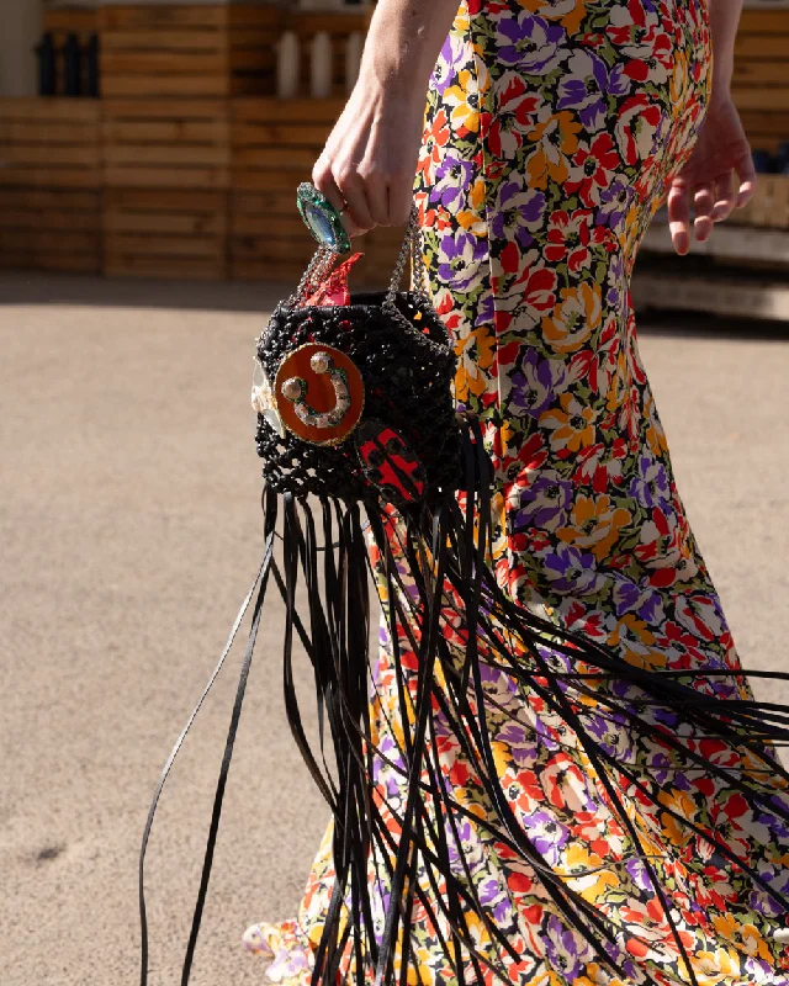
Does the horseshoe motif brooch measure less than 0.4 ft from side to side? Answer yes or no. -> Yes.
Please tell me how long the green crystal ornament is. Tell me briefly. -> I'd guess 0.2 ft.
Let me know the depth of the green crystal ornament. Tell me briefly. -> 6.2 ft or so.
